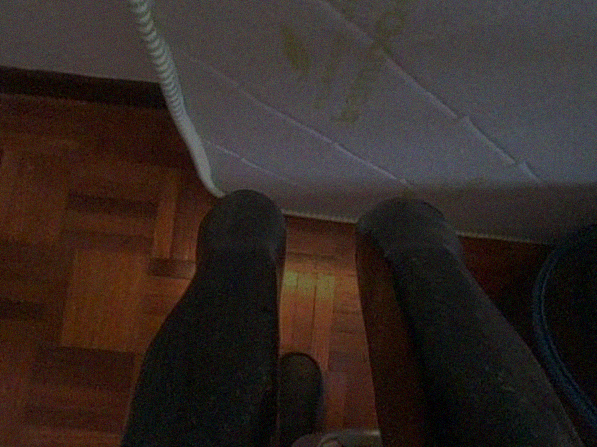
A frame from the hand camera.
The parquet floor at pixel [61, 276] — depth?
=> approximately 68.2 cm
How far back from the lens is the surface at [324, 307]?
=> approximately 69.2 cm
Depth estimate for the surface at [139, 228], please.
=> approximately 69.6 cm
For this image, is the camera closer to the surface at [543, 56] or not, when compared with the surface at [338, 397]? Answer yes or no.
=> yes
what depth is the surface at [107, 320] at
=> approximately 67.4 cm
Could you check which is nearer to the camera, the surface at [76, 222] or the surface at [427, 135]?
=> the surface at [427, 135]
